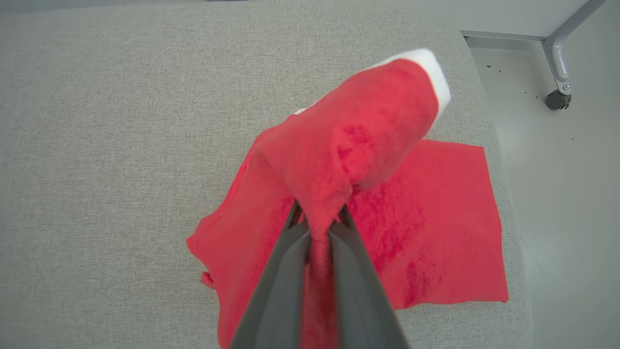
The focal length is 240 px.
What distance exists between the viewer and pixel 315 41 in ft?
0.993

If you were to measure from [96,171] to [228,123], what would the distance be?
0.466 feet

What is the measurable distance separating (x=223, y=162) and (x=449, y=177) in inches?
9.07

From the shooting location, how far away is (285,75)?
28.2 centimetres

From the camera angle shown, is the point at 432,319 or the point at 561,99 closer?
the point at 432,319

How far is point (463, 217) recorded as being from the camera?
229mm

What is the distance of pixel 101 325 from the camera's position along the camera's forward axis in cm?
20.8

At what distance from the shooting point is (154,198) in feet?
0.762

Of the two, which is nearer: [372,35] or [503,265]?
[503,265]

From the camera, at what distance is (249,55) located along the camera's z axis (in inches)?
11.38

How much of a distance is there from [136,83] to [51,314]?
24.8cm

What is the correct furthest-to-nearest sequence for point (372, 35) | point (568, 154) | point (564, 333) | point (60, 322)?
point (568, 154)
point (564, 333)
point (372, 35)
point (60, 322)

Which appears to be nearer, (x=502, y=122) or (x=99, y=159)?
(x=99, y=159)

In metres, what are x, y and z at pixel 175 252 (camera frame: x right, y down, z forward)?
(-0.128, 0.074, 0.222)

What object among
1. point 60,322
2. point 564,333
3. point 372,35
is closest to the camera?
point 60,322

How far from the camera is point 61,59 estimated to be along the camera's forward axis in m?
0.278

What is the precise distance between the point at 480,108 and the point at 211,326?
38.7cm

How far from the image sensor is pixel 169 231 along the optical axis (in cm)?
22.6

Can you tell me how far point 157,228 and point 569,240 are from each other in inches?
35.18

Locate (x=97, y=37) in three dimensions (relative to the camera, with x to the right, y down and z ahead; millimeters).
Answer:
(-276, -177, 293)

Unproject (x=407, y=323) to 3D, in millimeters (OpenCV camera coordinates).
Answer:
(91, 140, 221)

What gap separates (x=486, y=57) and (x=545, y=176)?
16.94 inches

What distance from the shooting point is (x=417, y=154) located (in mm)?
240
